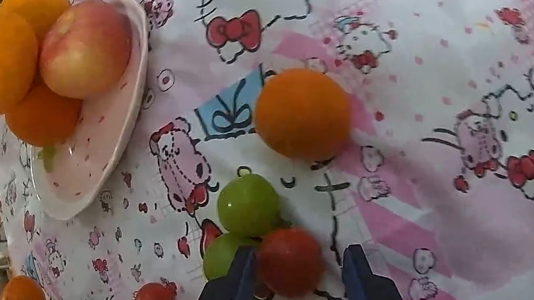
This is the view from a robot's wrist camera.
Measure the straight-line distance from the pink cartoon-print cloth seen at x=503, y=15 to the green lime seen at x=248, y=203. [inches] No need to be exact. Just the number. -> 6
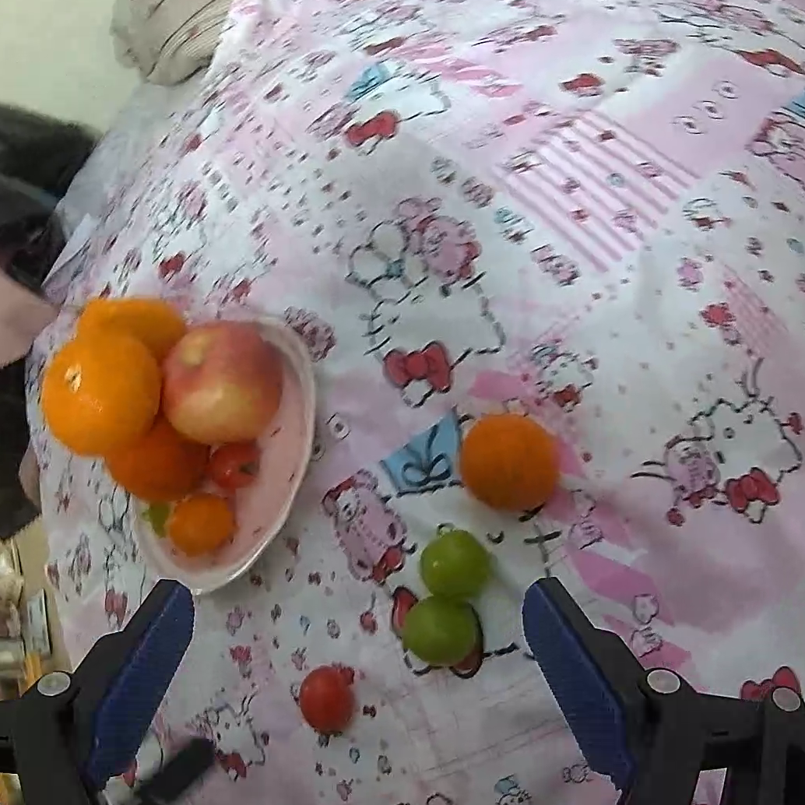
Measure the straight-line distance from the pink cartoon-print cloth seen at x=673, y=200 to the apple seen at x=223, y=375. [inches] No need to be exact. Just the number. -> 11
